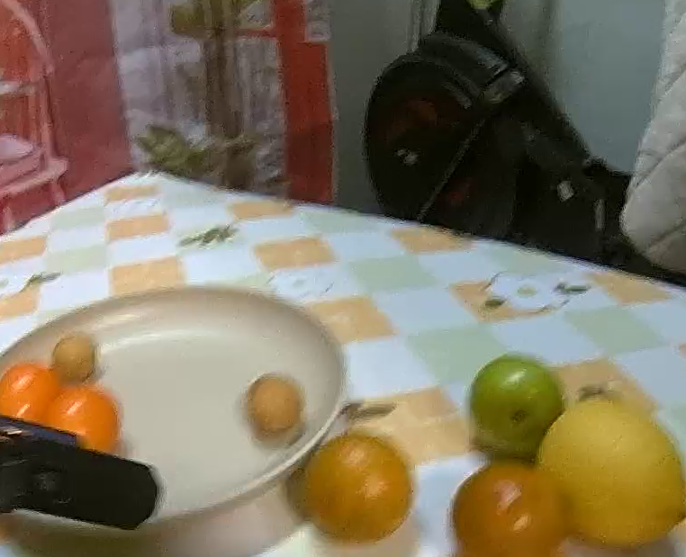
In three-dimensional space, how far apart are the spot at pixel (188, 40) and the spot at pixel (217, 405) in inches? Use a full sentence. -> The direct distance between the spot at pixel (188, 40) and the spot at pixel (217, 405) works out to 37.0 inches.
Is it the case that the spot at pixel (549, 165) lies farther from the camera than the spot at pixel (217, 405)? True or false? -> True.
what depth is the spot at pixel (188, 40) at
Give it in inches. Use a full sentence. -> Relative to the camera, the spot at pixel (188, 40) sits at a depth of 43.9 inches.
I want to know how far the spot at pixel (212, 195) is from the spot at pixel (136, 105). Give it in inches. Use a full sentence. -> The distance separating the spot at pixel (212, 195) and the spot at pixel (136, 105) is roughly 21.3 inches.
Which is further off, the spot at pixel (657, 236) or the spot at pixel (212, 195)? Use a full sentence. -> In this photo, of the spot at pixel (657, 236) and the spot at pixel (212, 195), the more distant one is the spot at pixel (657, 236).
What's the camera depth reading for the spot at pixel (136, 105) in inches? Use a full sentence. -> The camera is separated from the spot at pixel (136, 105) by 43.5 inches.
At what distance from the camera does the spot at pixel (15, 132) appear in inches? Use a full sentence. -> The distance from the camera to the spot at pixel (15, 132) is 39.2 inches.
